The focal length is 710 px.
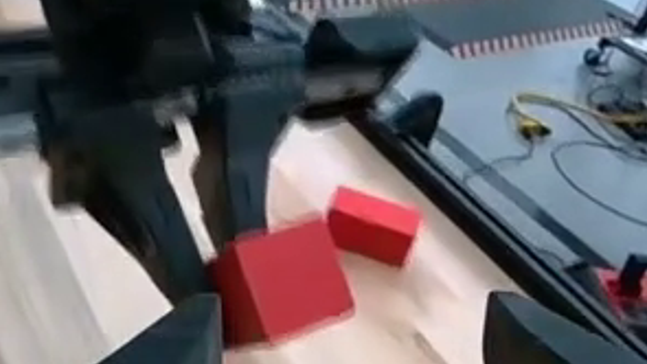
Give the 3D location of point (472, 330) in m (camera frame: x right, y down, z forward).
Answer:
(0.092, 0.093, 0.448)

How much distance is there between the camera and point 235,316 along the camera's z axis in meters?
0.201

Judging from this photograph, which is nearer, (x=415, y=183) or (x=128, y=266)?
(x=128, y=266)

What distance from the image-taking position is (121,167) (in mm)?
207

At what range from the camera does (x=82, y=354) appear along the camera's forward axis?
36.4cm

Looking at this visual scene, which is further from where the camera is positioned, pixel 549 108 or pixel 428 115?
pixel 549 108

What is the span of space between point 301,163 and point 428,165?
10.0cm

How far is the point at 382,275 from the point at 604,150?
7.949ft

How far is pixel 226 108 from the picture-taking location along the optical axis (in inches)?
8.72

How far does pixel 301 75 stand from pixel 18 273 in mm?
251

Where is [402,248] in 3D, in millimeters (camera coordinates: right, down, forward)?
(51, 44, 471)

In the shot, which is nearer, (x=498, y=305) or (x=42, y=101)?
(x=498, y=305)

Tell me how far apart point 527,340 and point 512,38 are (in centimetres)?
345.3

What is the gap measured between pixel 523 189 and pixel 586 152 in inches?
18.08

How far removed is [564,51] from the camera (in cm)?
337.4

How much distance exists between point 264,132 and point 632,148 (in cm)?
278.4

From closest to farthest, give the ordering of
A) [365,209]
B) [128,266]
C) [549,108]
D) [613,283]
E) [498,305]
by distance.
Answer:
[498,305] < [128,266] < [365,209] < [613,283] < [549,108]

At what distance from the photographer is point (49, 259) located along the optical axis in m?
0.414

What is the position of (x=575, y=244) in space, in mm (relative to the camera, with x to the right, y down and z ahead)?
(741, 187, 2139)

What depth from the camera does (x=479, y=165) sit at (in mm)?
2385

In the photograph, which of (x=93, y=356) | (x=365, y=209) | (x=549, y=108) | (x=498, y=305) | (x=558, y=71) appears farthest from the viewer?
(x=558, y=71)

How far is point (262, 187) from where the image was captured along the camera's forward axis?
22.5cm

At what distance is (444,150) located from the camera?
2416 millimetres
